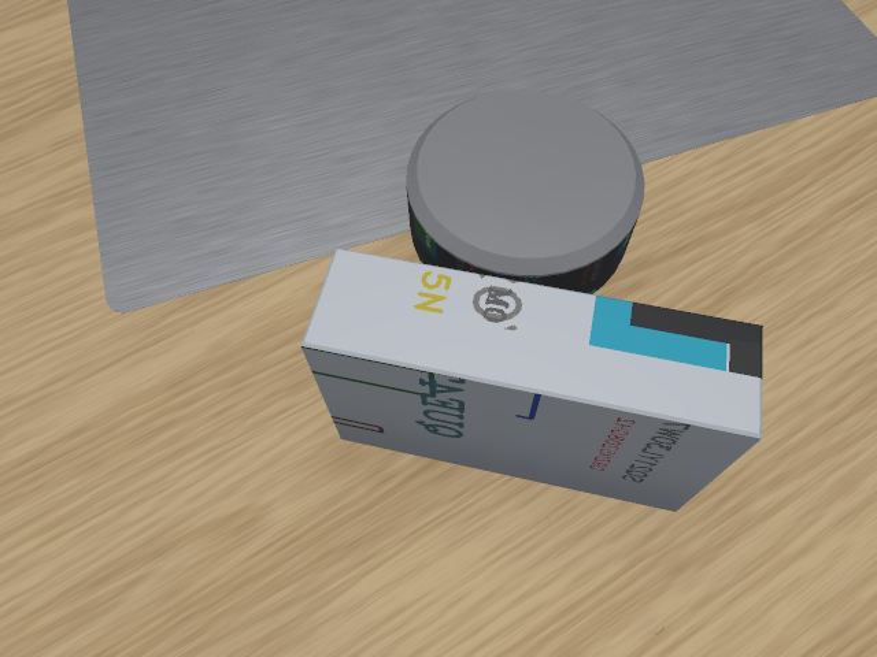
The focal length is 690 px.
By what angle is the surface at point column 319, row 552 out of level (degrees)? 0 degrees
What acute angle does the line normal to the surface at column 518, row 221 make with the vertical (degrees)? 0 degrees
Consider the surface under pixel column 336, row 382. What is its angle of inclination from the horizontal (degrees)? 90 degrees
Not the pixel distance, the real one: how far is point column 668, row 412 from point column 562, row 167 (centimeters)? 11.3 cm
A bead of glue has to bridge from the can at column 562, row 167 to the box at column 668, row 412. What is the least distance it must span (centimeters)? 2.7 cm
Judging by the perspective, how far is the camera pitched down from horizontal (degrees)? 62 degrees
